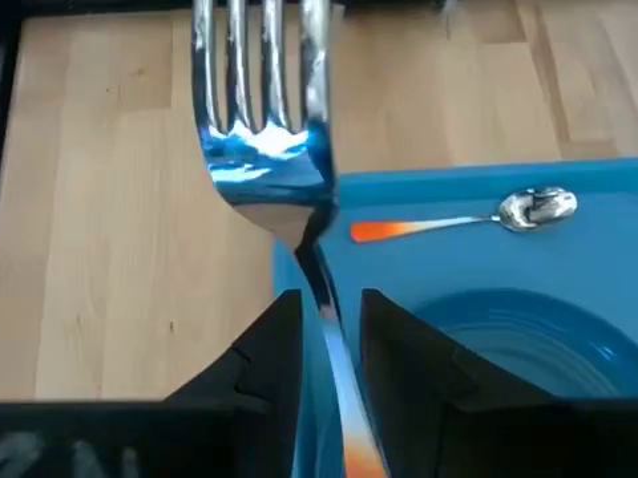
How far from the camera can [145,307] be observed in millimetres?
316

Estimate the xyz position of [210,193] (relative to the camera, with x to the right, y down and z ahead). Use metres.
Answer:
(-0.088, -0.037, 0.348)

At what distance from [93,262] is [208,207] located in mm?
97

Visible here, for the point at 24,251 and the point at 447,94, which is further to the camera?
the point at 447,94

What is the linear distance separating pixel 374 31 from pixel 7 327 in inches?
15.69

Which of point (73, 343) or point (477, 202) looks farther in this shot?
point (477, 202)

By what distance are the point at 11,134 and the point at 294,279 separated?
0.28 m

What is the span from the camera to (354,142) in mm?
368

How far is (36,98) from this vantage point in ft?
1.22

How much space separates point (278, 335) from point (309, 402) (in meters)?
0.23

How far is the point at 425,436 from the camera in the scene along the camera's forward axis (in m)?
0.07

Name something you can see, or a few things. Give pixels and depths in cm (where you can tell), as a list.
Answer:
- spoon (499, 211): 34.4 cm
- fork (265, 133)
- plate (536, 347): 30.7 cm

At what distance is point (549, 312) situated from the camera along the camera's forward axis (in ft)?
1.00

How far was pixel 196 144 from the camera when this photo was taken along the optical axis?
1.192ft

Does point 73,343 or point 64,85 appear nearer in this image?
point 73,343

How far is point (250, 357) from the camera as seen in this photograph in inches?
2.78

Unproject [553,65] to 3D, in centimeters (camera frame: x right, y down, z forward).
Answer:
(21.2, -15.8, 40.3)

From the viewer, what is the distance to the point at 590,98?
1.284 feet
